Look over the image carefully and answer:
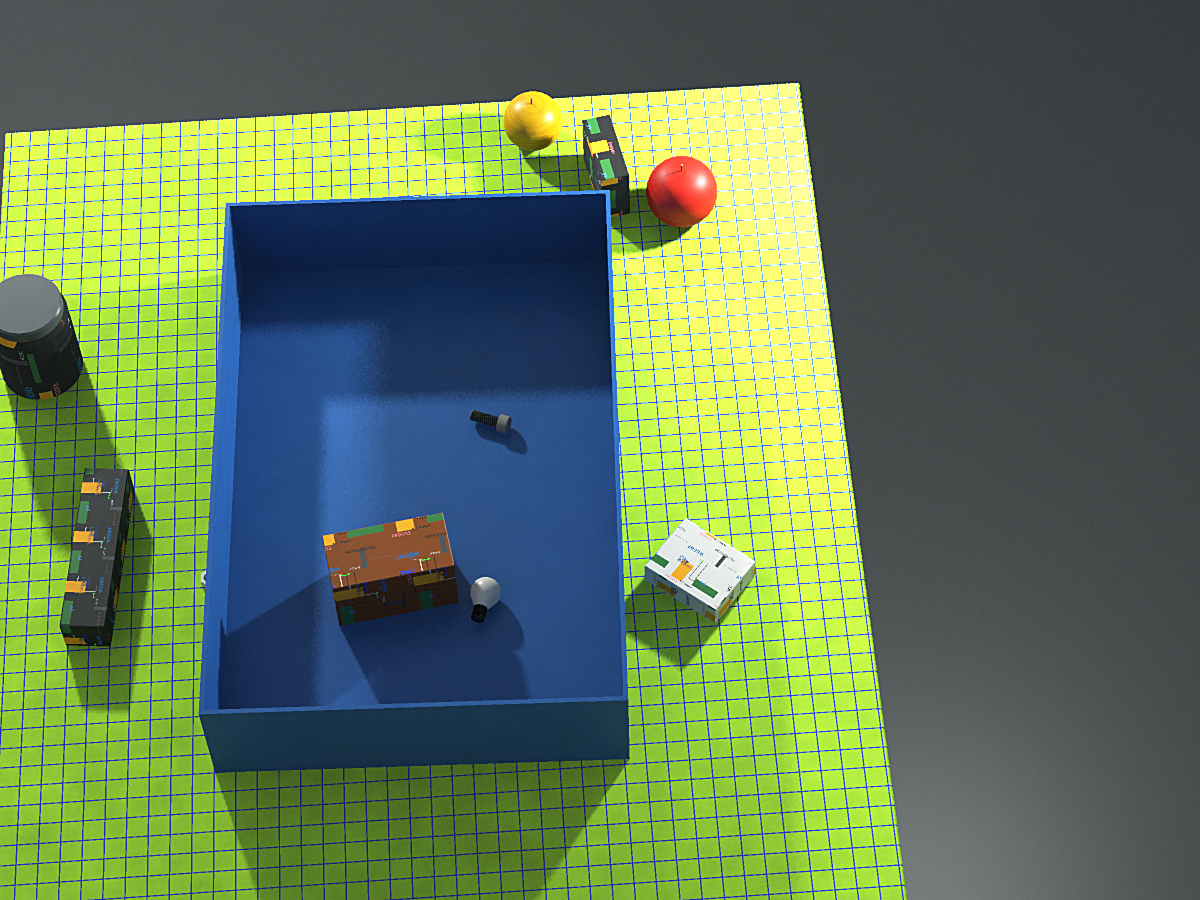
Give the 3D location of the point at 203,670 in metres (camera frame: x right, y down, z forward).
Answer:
(-0.372, 0.207, 2.785)

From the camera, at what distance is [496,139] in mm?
3278

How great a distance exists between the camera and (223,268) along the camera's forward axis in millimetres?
3040

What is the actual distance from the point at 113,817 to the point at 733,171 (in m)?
0.986

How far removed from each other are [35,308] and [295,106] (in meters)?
1.523

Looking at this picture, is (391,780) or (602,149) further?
(602,149)

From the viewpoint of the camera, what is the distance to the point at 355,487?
303.1 centimetres

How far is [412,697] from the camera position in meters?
2.897

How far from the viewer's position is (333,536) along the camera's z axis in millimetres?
2913

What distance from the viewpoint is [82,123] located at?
14.700 feet

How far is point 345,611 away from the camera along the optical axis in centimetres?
292.1

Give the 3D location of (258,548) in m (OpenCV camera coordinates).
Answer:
(-0.345, 0.099, 2.993)

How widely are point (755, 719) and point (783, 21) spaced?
1923mm

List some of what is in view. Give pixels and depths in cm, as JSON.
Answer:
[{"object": "box", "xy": [97, 557], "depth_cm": 294.7}]

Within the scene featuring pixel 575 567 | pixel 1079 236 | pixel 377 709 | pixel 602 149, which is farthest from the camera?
pixel 1079 236

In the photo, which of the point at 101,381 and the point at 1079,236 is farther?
the point at 1079,236

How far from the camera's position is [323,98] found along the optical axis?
14.757 feet

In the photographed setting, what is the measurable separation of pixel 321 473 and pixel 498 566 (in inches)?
8.49
